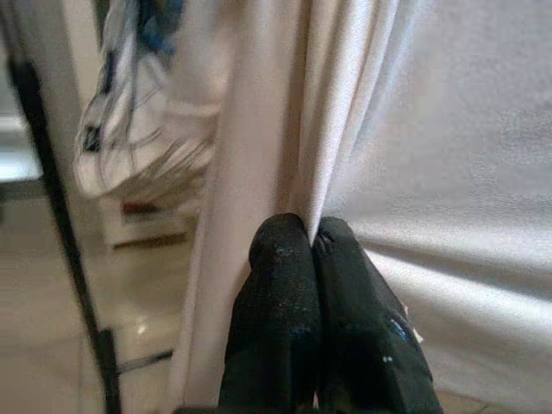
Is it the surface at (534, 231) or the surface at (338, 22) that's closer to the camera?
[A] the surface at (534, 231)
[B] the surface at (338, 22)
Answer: B
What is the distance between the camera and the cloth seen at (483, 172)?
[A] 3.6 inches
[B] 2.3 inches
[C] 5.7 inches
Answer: A
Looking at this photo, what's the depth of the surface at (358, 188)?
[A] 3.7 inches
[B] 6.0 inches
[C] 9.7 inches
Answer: A
